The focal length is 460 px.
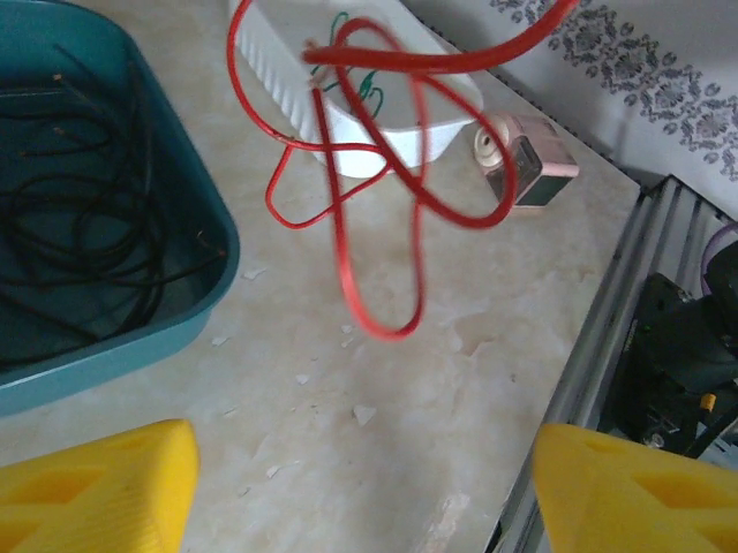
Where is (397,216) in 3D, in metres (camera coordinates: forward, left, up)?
(0.376, -0.030, 0.053)

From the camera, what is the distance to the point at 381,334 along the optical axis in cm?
30.1

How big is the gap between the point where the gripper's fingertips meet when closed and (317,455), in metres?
0.174

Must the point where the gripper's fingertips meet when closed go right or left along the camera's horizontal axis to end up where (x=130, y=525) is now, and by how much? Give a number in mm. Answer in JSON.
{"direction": "left", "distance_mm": 36}

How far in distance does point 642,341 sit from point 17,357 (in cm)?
42.9

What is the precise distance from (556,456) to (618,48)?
2.010ft

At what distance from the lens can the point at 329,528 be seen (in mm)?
236

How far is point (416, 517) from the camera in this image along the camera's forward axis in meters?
0.253

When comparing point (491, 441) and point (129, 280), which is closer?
point (129, 280)

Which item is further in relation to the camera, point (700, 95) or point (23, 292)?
point (700, 95)

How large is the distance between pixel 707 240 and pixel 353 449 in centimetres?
50.4

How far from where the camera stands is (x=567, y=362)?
0.351m

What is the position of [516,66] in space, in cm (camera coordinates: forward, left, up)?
(61.3, -21.1, 29.2)

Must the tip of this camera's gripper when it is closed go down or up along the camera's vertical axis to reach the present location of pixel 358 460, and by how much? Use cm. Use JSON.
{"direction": "down", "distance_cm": 6.9}

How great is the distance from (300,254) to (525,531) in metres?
0.227

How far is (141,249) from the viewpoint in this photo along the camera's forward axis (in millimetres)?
281

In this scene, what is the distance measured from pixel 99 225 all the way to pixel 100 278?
0.040 metres

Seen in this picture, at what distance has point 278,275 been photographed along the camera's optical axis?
30.8cm

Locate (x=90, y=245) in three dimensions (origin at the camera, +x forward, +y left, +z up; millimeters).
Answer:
(271, 163, 21)

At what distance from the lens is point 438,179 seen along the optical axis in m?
0.419

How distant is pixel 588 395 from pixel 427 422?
0.457 ft

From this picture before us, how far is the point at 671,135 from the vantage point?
21.81 inches

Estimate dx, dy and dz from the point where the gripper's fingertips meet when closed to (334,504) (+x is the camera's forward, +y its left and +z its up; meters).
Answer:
(0.149, 0.015, -0.086)

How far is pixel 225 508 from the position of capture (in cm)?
22.5

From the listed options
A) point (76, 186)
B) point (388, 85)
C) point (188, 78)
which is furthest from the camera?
point (388, 85)

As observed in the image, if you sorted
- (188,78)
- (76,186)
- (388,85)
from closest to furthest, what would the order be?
(76,186), (188,78), (388,85)

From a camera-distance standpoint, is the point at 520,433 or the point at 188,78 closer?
the point at 520,433
